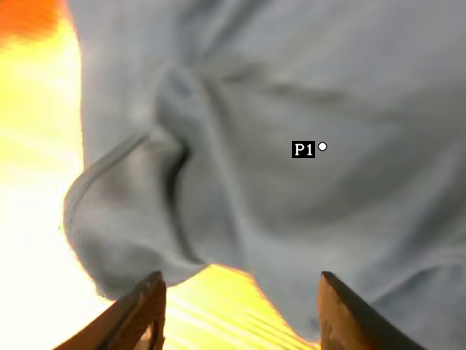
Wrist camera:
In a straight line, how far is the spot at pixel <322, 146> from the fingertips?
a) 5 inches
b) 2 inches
a)
